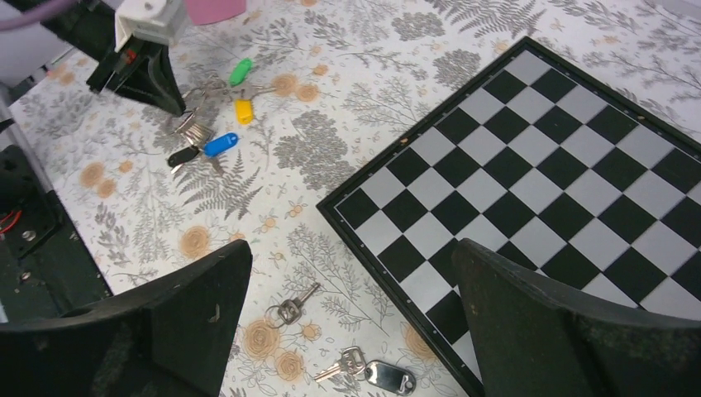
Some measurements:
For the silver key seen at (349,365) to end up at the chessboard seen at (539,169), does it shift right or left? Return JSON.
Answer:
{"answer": "right"}
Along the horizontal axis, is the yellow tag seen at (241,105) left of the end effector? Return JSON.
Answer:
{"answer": true}
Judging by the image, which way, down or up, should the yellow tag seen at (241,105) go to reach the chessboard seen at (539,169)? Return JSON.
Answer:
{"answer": "down"}
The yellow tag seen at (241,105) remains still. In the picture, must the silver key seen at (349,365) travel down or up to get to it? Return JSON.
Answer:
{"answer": "up"}
